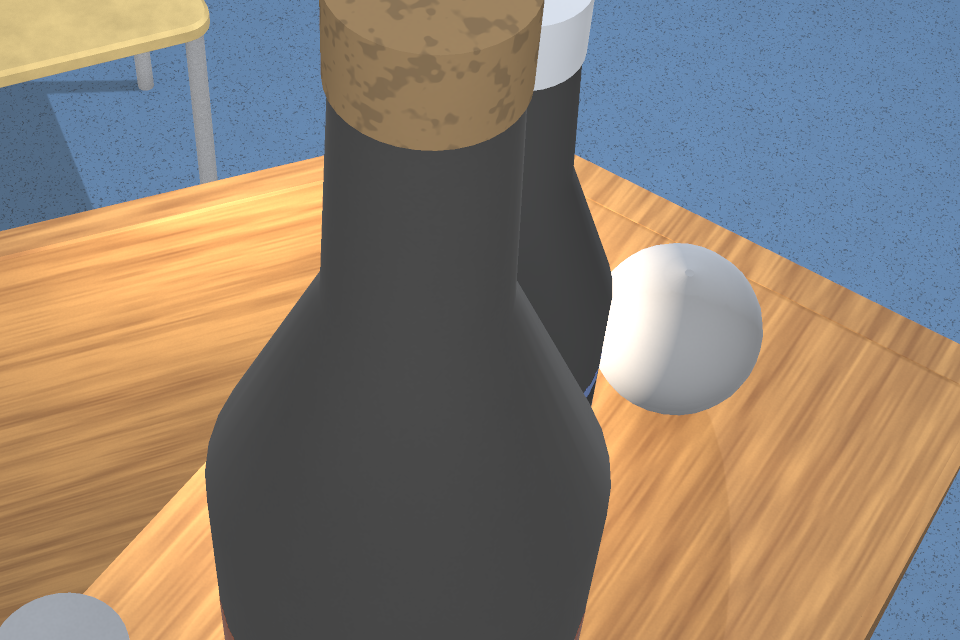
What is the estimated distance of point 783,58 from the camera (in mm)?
3026

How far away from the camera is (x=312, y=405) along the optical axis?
262 millimetres

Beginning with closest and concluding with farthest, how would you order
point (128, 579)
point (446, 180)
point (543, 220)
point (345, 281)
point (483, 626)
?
point (446, 180) → point (345, 281) → point (483, 626) → point (543, 220) → point (128, 579)

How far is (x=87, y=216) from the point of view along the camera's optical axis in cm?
58.3

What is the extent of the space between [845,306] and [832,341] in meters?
0.017

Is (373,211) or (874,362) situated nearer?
(373,211)

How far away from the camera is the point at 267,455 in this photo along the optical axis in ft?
0.898

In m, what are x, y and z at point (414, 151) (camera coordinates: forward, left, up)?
(0.217, 0.009, 0.023)

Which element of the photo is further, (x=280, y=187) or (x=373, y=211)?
(x=280, y=187)

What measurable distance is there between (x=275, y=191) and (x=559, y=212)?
0.256 metres

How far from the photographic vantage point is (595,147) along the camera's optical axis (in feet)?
9.337

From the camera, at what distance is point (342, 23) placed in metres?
0.205

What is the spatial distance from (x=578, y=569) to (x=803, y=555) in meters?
0.240

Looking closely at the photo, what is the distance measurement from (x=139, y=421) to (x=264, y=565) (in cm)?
40.3

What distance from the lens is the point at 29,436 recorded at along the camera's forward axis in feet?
2.129

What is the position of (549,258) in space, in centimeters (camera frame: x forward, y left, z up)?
(36.3, -1.6, 1.4)

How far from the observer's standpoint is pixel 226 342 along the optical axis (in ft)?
2.137

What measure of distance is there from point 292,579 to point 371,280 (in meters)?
0.065

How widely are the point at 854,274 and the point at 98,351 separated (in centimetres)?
221.1

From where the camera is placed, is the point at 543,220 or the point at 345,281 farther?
the point at 543,220

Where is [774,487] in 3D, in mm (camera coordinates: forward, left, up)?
(527, -97, -55)

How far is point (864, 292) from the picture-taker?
2669 mm

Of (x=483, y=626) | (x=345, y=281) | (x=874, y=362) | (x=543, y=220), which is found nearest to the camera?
(x=345, y=281)
